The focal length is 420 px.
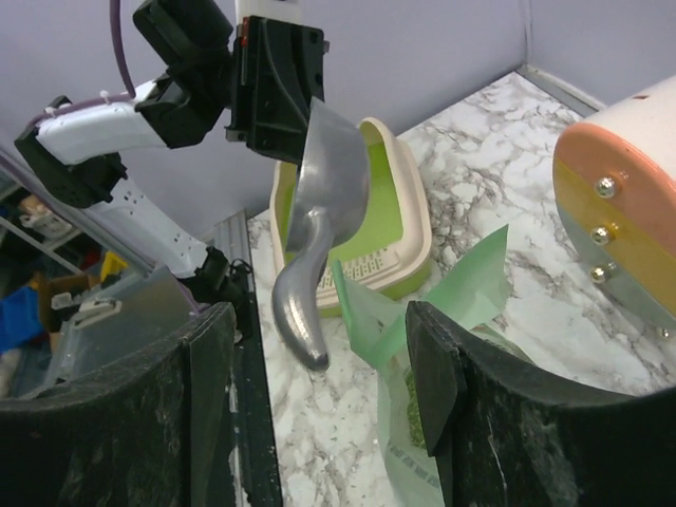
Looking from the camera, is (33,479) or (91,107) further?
(91,107)

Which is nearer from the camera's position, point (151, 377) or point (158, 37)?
point (151, 377)

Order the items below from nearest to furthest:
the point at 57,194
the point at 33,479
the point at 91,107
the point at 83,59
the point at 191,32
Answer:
1. the point at 33,479
2. the point at 191,32
3. the point at 91,107
4. the point at 57,194
5. the point at 83,59

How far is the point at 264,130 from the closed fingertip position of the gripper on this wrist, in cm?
23.2

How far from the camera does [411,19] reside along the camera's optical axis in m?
0.830

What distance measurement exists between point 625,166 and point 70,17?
821mm

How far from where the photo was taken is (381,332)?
323 mm

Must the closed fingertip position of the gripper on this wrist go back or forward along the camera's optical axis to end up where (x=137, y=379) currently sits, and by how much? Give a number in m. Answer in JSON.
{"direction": "back", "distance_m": 0.072}

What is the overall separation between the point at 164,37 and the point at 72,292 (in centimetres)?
246.0

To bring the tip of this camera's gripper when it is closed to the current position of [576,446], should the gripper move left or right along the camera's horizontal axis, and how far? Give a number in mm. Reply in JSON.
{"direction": "right", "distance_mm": 36}

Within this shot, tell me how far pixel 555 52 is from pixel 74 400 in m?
0.981

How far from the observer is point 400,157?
28.31 inches

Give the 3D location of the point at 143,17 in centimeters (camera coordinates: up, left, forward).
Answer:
(19.9, 16.5, 34.4)

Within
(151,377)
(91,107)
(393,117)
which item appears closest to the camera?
(151,377)

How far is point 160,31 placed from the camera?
0.350 metres

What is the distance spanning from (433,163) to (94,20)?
0.656m

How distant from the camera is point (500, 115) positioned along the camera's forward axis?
2.796ft

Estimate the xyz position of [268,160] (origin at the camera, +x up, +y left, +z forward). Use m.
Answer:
(0.224, 0.167, 0.978)

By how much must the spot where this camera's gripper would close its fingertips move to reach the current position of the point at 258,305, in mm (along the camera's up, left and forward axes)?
(-82, 156, 680)

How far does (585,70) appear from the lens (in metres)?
0.750

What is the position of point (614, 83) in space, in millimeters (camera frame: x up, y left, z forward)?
(289, -463, 694)

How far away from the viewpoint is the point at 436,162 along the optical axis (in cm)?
85.3

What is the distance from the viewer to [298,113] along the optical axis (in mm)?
310

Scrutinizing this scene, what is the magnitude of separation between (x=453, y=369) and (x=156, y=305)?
38.98 inches

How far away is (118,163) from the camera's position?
597mm

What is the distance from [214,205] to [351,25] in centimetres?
51.7

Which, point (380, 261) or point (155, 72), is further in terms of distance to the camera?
point (155, 72)
